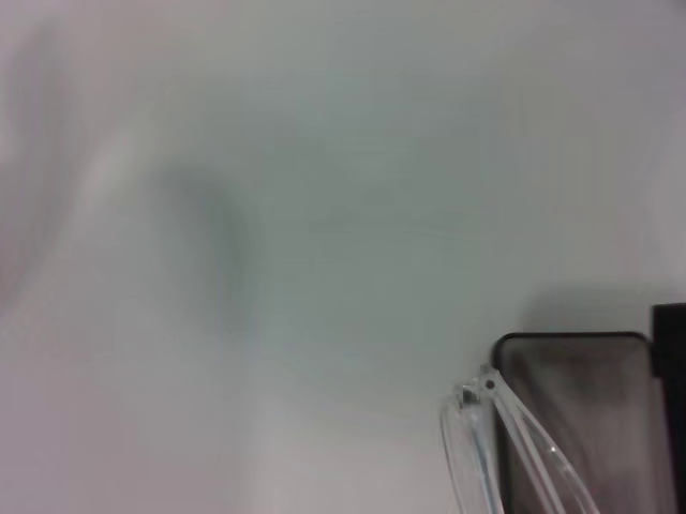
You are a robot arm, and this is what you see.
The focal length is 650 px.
Next, the distance between the surface at (638, 96) and the surface at (351, 133). Round it. Use a full sentence.
=> In the real scene, the surface at (638, 96) and the surface at (351, 133) are separated by 6 in, point to point.
Next, the distance between the surface at (218, 65) and the surface at (1, 432). Round it. Use a full sentence.
=> In the real scene, the surface at (218, 65) and the surface at (1, 432) are separated by 8 in, point to point.
Next, the distance between the surface at (239, 438) and the surface at (540, 149). Round it. Use a full sentence.
=> In the real scene, the surface at (239, 438) and the surface at (540, 149) are separated by 8 in, point to point.
Is the surface at (638, 96) or is the surface at (1, 432) the farther one from the camera? Use a full sentence.
=> Between the surface at (638, 96) and the surface at (1, 432), the object deeper in the scene is the surface at (638, 96).
Is distance camera to the surface at (540, 149) smaller than 5.9 in? Reply YES or NO.
=> NO.
